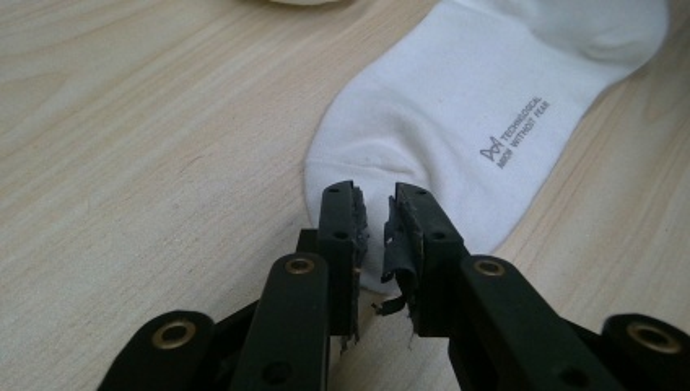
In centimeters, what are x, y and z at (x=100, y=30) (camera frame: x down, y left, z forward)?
(-6.4, 9.5, 13.6)

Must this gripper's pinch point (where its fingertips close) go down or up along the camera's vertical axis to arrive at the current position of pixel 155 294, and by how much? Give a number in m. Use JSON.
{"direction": "down", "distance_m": 0.020}

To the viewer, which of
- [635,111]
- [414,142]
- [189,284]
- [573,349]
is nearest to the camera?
[573,349]

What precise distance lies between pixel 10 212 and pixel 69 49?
6.5 cm

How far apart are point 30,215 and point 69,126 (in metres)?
0.032

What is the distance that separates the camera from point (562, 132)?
5.60 inches

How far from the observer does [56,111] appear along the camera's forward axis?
11.9 centimetres

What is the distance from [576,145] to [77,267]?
181 mm

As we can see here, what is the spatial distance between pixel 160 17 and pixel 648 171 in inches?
8.24

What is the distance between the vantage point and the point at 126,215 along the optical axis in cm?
10.7

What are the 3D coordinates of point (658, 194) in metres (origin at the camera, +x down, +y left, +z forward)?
(0.000, -0.124, 0.139)

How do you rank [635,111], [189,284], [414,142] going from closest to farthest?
[189,284], [414,142], [635,111]

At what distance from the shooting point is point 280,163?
0.122m

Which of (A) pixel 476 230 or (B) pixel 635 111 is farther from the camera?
(B) pixel 635 111

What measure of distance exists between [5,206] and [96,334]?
4.9cm

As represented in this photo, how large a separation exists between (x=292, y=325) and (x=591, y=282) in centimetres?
11.3

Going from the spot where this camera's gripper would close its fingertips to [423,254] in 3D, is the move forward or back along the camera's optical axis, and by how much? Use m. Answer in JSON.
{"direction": "back", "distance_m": 0.042}

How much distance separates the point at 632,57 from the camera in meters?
0.163

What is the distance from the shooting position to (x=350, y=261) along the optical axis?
69 mm

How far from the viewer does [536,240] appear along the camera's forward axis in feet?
0.402

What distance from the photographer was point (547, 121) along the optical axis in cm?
14.3

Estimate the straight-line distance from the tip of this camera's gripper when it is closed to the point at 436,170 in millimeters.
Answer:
29

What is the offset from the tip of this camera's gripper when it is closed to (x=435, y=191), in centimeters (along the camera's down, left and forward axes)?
(-0.9, -2.1, 0.6)

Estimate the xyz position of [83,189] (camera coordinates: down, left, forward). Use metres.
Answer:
(-0.002, 0.081, 0.109)

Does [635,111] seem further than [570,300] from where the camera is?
Yes

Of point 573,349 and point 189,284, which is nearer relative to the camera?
point 573,349

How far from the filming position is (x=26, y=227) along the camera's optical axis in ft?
0.335
